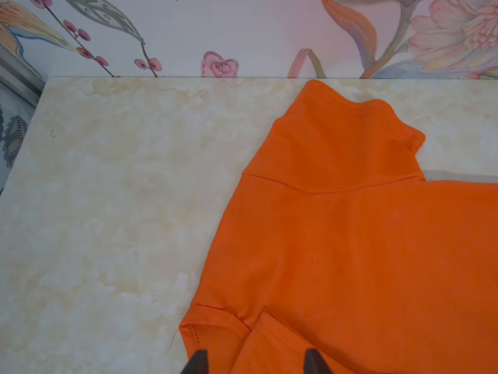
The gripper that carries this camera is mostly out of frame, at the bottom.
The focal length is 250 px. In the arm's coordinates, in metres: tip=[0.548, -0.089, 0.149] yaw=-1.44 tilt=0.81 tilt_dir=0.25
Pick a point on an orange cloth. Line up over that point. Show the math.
Orange cloth: at (450, 288)
Where the gripper would land: (275, 336)
Offset right in the picture ≈ 0.150 m
Offset up in the picture ≈ 0.036 m
Picture right, in the arm's axes = (cos(yaw), sin(yaw)) = (cos(-1.44), sin(-1.44)) = (0.130, -0.991)
Picture up, in the arm's axes = (-sin(yaw), cos(yaw)) = (0.991, 0.130)
Move = offset right × picture right + offset up × picture up = 0.150 × (0.130, -0.991) + 0.036 × (0.991, 0.130) = (0.055, -0.144) m
New position = tip + move = (0.548, -0.089) + (0.055, -0.144) = (0.603, -0.233) m
Length of the move = √(0.055² + (-0.144)²) = 0.154 m
Lined up already (within 0.02 m)? 0.154 ≥ 0.02, so no
